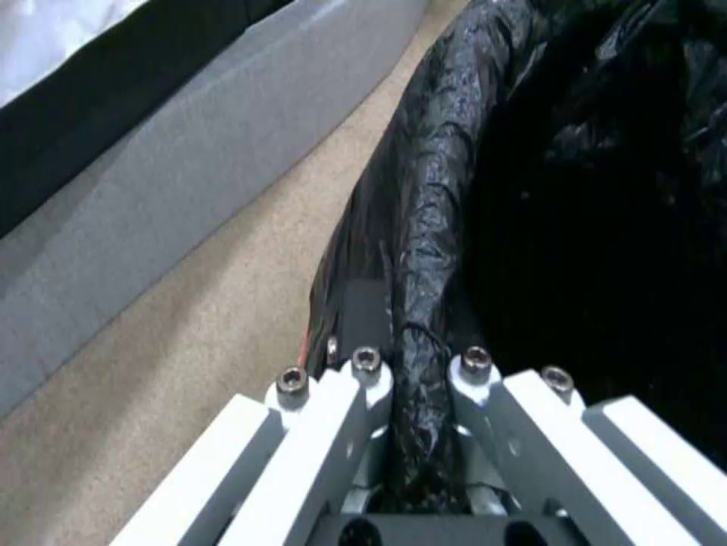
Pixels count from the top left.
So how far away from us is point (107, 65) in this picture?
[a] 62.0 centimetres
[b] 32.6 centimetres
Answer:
[b]
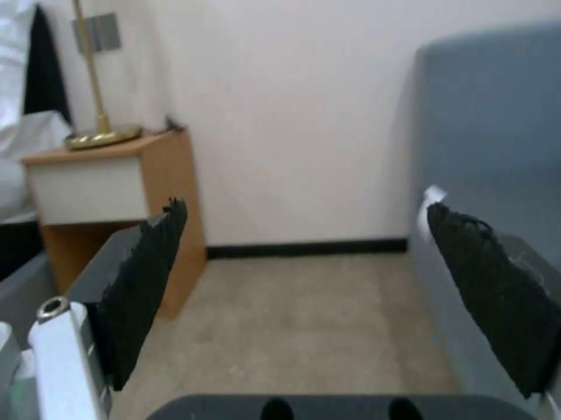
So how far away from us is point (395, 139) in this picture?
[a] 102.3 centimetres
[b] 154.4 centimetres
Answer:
[a]
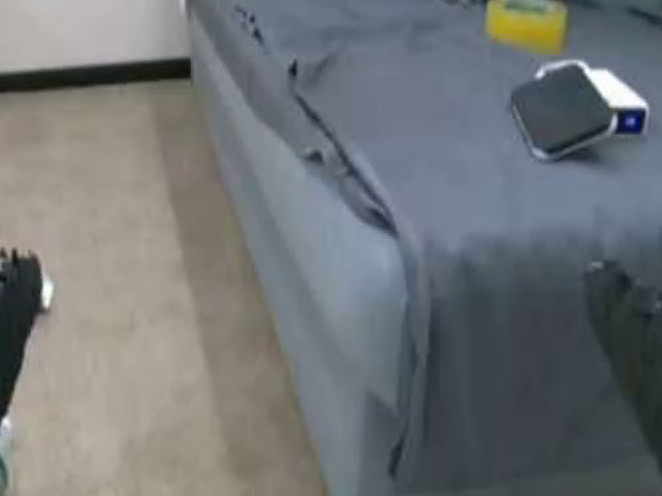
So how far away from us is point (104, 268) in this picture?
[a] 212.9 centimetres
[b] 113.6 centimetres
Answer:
[b]
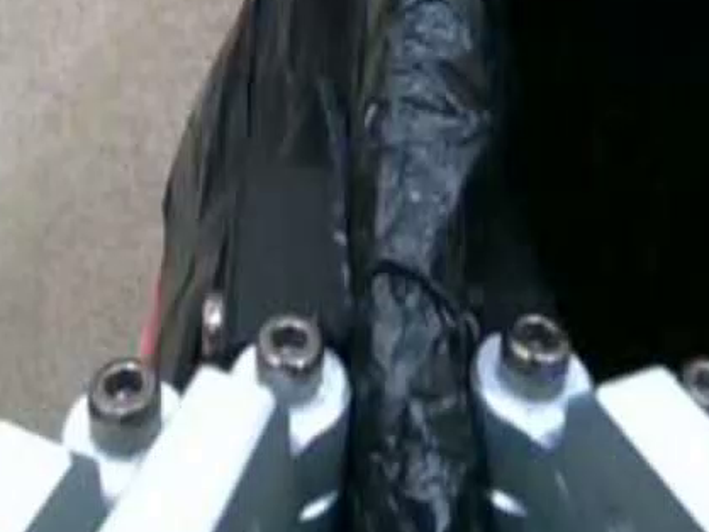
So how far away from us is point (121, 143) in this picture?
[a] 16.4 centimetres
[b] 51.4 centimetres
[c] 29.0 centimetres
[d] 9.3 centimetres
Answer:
[b]
